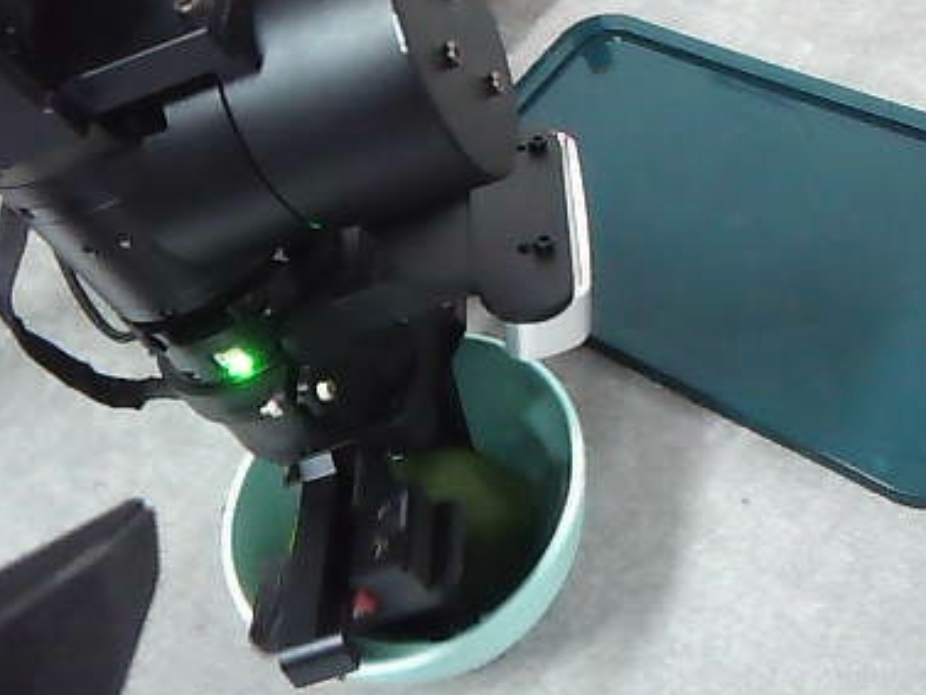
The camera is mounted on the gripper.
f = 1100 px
| lateral correction for the dark tray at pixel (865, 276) | Right |
| distance from camera to the dark tray | 43 cm |
